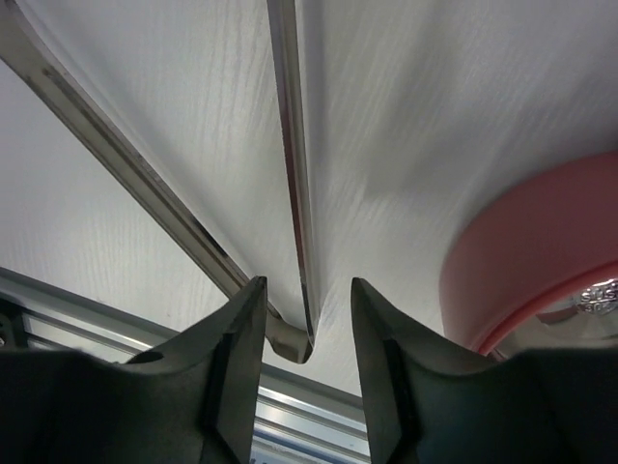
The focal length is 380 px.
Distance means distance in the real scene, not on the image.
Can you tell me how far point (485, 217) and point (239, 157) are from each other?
0.380ft

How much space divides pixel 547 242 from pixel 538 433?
0.109 metres

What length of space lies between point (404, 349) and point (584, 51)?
0.131 metres

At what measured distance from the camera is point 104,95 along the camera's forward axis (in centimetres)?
17.6

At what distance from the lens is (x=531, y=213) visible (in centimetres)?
14.2

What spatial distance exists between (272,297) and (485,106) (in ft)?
0.487

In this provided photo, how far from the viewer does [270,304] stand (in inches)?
8.93

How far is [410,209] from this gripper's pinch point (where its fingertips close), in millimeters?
65

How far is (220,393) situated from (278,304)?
15.0cm

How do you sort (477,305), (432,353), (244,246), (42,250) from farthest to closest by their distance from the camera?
(42,250) → (244,246) → (477,305) → (432,353)

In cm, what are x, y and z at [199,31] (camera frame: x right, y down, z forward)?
(-4.7, -8.4, 15.4)

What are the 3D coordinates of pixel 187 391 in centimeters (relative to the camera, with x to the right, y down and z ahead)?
(-2.0, 2.4, 5.9)

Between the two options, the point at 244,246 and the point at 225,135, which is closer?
the point at 225,135

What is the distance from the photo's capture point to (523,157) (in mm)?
157

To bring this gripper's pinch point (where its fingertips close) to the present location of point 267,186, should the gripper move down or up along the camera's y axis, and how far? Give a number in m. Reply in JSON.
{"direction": "up", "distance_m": 0.044}

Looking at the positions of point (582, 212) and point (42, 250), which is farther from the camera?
point (42, 250)

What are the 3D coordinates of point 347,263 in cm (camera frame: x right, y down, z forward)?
(1.8, 1.5, 20.3)

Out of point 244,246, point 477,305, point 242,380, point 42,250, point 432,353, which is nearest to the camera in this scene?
point 432,353

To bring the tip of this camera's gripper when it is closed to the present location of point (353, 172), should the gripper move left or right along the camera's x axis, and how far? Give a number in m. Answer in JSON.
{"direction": "right", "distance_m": 0.021}

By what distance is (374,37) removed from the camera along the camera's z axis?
14.4 centimetres

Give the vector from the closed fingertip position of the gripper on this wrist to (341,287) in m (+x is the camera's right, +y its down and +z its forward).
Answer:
(0.018, 0.009, 0.063)

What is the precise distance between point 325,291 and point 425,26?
13.8 centimetres

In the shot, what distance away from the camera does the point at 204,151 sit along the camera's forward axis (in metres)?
0.182

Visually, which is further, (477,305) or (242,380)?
(477,305)

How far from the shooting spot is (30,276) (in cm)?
25.6

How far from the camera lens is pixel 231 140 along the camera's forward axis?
177 millimetres

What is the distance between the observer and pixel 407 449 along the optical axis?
0.072m
